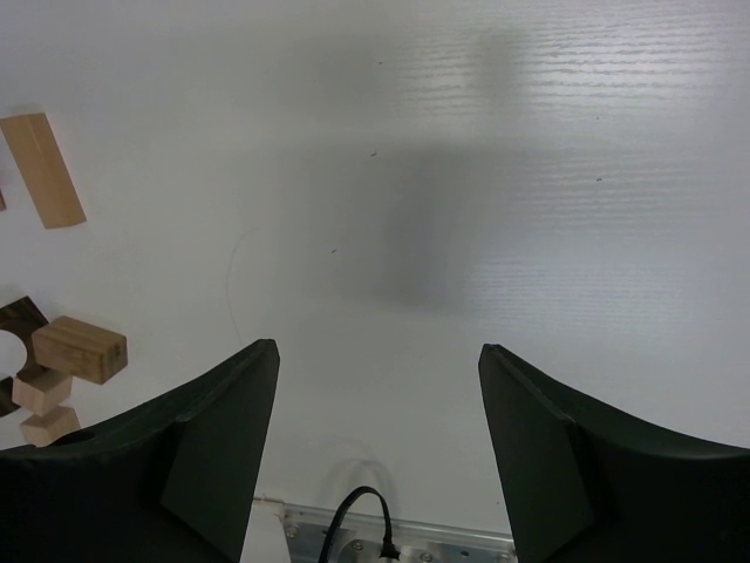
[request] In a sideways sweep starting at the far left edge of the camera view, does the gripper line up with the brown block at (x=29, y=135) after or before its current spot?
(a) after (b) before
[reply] (b) before
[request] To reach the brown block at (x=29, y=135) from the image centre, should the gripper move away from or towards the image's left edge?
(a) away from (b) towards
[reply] (b) towards
